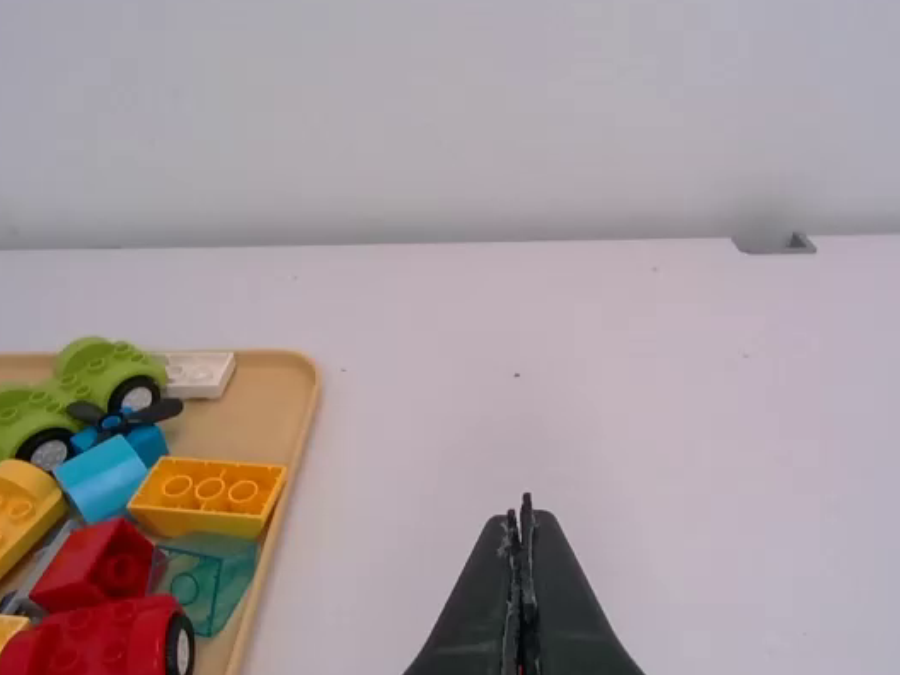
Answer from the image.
State the gripper-frame displacement from the fingertips to the red brick at x=98, y=565. (in centimetres)
16.5 cm to the left / 13.6 cm down / 12.3 cm forward
How much more forward travel do the fingers need to be level with the orange-yellow brick at x=208, y=491? (in centimetres)
Around 16.9 cm
Side offset from my fingertips to the orange-yellow brick at x=208, y=491? (in centimetres)
13.9 cm to the left
